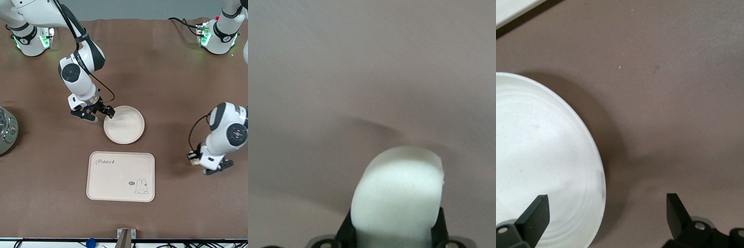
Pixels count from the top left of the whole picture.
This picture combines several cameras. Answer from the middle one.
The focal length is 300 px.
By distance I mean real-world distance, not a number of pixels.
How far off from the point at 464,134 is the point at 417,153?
0.189 feet

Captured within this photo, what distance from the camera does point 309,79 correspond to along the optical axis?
18.4cm

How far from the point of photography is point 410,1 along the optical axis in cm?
17.1

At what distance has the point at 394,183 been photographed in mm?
130

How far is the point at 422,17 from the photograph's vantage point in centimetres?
17.3

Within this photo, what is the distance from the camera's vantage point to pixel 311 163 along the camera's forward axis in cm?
19.6

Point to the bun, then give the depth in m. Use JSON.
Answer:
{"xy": [397, 214], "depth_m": 0.128}

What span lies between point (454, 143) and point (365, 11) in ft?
0.321

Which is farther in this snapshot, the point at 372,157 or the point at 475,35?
the point at 372,157

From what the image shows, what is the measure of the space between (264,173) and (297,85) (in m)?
0.061

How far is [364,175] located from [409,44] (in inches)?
3.35

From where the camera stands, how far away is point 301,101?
7.38 inches

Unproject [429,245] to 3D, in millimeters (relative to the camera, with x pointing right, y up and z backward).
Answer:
(25, -53, -127)

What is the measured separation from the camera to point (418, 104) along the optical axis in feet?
0.602

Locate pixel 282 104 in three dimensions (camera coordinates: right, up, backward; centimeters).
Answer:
(-5.3, 1.2, -18.8)

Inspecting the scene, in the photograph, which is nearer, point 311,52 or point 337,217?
point 311,52

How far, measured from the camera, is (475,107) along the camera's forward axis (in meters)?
0.182
